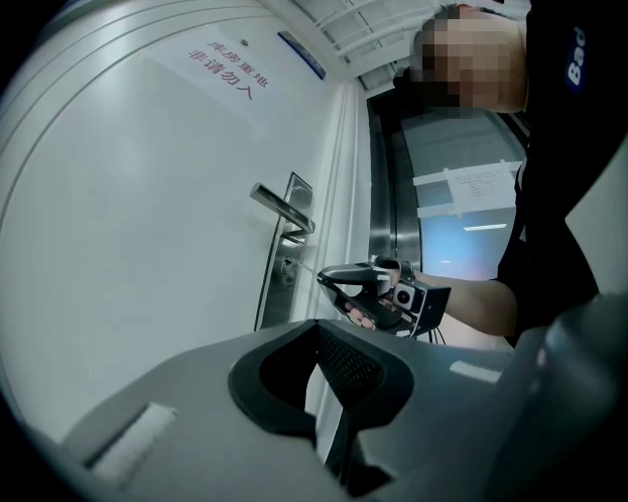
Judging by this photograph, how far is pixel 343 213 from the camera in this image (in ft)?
1.301

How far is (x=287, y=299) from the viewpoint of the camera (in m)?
0.288

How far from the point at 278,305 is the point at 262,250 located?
0.352 feet

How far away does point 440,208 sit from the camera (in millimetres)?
548

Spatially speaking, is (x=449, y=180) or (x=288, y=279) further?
(x=449, y=180)

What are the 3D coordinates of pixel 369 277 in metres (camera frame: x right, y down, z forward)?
(0.082, 0.040, 0.215)

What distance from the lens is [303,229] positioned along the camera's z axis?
0.272 m

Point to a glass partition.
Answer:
(464,216)

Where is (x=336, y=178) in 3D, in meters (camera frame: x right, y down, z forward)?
(0.062, -0.203, 0.401)

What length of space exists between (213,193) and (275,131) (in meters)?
0.215

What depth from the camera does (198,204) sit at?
18.0 cm

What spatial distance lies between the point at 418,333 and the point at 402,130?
120.8 cm

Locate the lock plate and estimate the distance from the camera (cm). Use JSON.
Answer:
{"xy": [287, 250], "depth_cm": 29.3}

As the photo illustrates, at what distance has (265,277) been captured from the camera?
0.860ft

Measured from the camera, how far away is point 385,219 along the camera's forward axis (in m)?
0.645

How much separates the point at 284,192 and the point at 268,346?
0.969 feet

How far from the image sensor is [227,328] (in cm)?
20.1

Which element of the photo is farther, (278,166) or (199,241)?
(278,166)

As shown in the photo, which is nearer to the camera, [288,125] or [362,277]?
[362,277]
